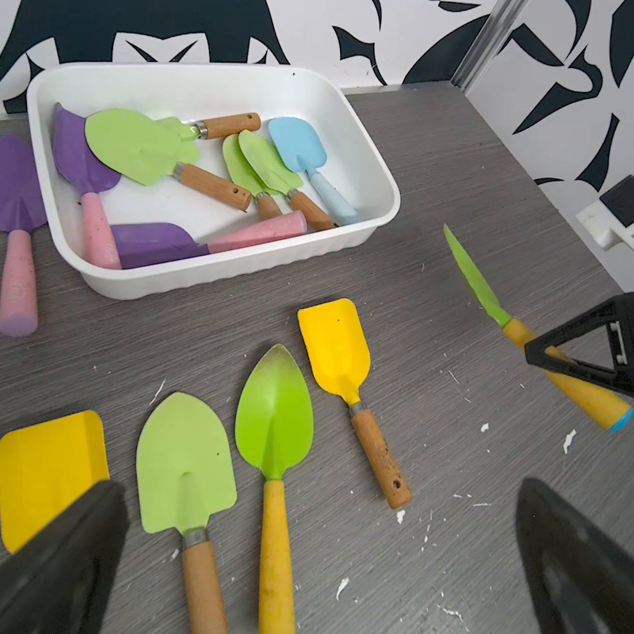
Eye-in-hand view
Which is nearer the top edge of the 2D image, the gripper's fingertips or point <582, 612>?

the gripper's fingertips

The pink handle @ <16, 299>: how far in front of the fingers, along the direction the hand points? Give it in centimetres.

21.7

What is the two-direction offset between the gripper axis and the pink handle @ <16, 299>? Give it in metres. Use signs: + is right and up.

-0.235, -0.071

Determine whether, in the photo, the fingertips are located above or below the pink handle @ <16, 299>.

below

